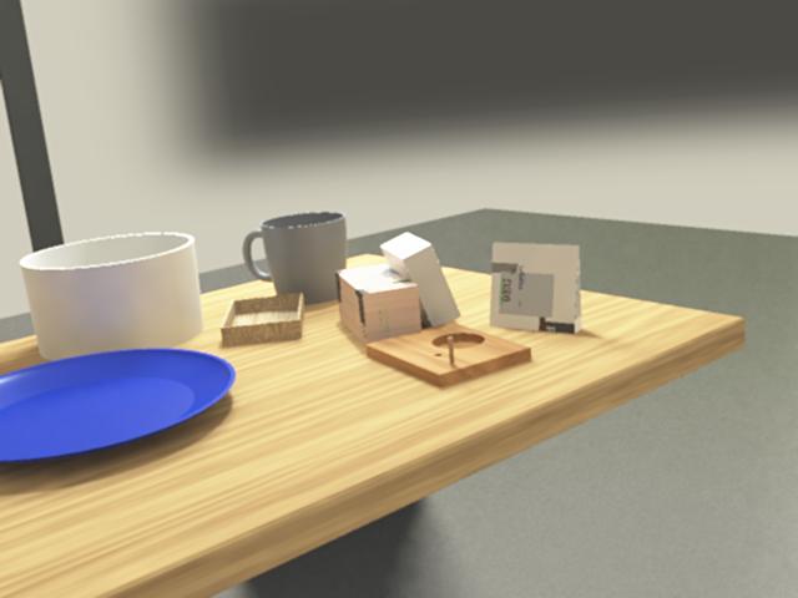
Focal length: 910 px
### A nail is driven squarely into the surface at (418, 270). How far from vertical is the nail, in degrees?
90 degrees

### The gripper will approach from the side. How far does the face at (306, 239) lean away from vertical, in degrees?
2 degrees

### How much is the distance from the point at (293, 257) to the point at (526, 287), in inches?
11.1 inches

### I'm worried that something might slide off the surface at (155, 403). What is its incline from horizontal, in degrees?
0 degrees

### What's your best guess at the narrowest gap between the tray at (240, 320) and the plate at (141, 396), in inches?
2.6 inches

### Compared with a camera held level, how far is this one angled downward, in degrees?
14 degrees

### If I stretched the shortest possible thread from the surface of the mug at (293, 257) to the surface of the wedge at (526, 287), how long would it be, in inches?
8.4 inches

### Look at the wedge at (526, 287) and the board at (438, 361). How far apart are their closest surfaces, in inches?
1.5 inches

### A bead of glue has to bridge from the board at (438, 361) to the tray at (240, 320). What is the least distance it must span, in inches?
4.0 inches

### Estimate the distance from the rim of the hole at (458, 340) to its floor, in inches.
0.3 inches

